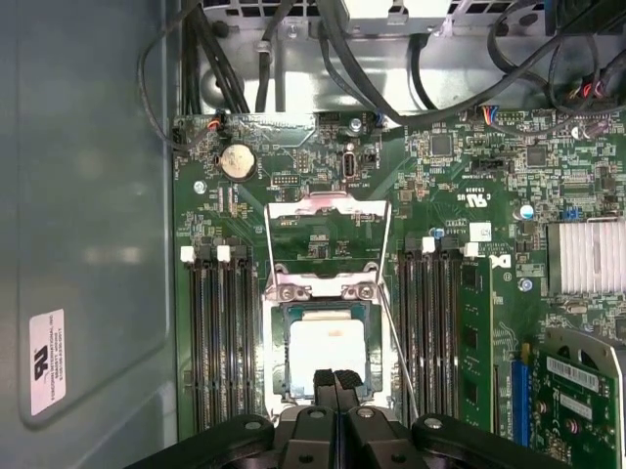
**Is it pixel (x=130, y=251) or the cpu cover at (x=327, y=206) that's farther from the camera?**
cpu cover at (x=327, y=206)

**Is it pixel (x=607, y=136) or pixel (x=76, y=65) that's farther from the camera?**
pixel (x=607, y=136)

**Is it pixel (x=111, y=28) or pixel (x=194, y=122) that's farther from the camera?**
pixel (x=194, y=122)

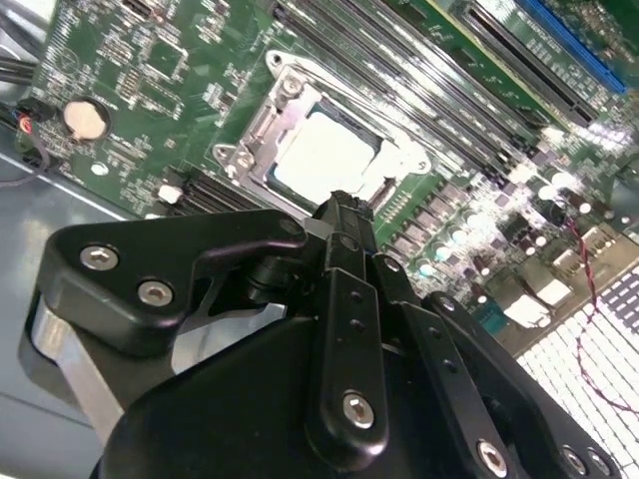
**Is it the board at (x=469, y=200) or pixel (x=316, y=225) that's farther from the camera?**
board at (x=469, y=200)

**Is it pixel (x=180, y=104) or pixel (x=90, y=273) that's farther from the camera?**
pixel (x=180, y=104)

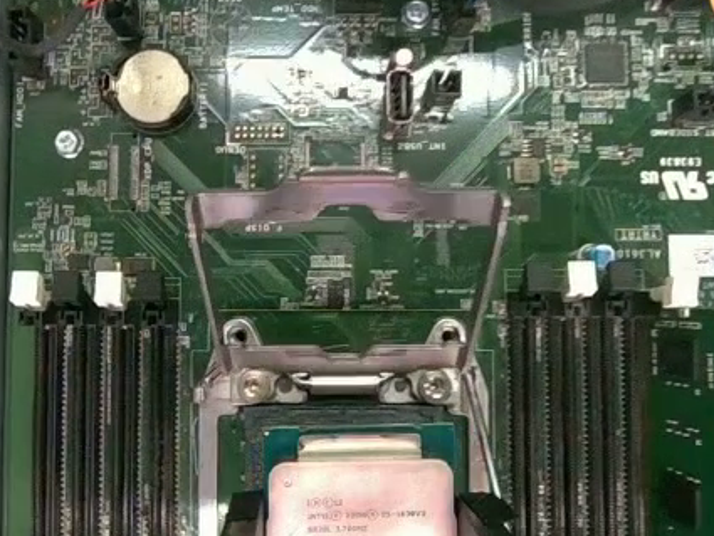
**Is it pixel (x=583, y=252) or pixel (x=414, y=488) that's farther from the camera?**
pixel (x=583, y=252)

